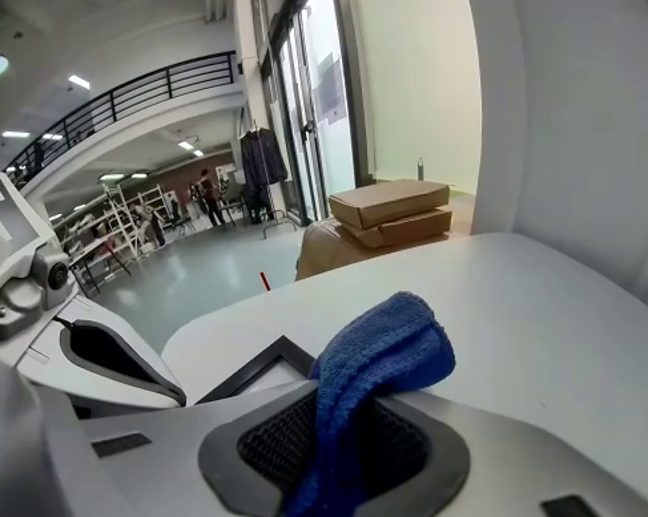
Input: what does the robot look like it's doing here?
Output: It seems to be handling a blue cloth over a white surface, maybe to wipe it.
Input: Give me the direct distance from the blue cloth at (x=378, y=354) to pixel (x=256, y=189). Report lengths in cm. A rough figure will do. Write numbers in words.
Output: three hundred six centimetres
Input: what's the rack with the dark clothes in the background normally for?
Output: hanging clothes
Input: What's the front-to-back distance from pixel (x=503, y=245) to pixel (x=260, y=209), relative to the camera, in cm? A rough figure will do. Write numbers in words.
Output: three hundred three centimetres
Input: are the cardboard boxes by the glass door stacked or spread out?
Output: stacked up
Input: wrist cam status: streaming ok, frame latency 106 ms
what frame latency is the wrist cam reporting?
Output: The wrist cam reports a frame latency of 106 ms.
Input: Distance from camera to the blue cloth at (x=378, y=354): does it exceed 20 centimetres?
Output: no
